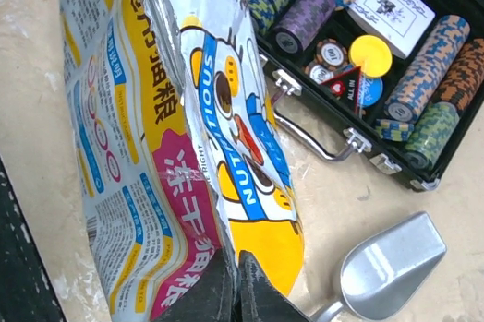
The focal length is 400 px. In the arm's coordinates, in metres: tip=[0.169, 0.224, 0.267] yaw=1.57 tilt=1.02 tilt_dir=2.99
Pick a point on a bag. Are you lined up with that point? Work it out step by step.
Bag: at (165, 149)
Spot straight below the gripper: (174, 283)
Error right in the picture: about -0.026 m
Error up in the picture: about 0.054 m
Picture right, in the arm's axes = (cos(yaw), sin(yaw)) = (cos(1.57), sin(1.57)) = (0.001, 1.000)
Picture up, in the arm's axes = (-sin(yaw), cos(yaw)) = (-1.000, 0.001)
Move = error right * picture right + error up * picture up = -0.026 * (0.001, 1.000) + 0.054 * (-1.000, 0.001) = (-0.054, -0.026) m
New position = tip + move = (0.169, 0.224) + (-0.054, -0.026) = (0.115, 0.198) m
Length of the move = sqrt((-0.054)^2 + (-0.026)^2) = 0.060 m
Lined up (within 0.02 m)? 0.060 >= 0.02, so no
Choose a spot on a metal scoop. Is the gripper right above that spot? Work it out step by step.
Metal scoop: at (387, 265)
Spot straight below the gripper: (174, 283)
Error right in the picture: about 0.225 m
Error up in the picture: about 0.020 m
Picture right, in the arm's axes = (cos(yaw), sin(yaw)) = (cos(1.57), sin(1.57)) = (0.001, 1.000)
Picture up, in the arm's axes = (-sin(yaw), cos(yaw)) = (-1.000, 0.001)
Move = error right * picture right + error up * picture up = 0.225 * (0.001, 1.000) + 0.020 * (-1.000, 0.001) = (-0.020, 0.225) m
New position = tip + move = (0.169, 0.224) + (-0.020, 0.225) = (0.149, 0.449) m
Length of the move = sqrt((-0.020)^2 + 0.225^2) = 0.226 m
Lined up (within 0.02 m)? 0.226 >= 0.02, so no
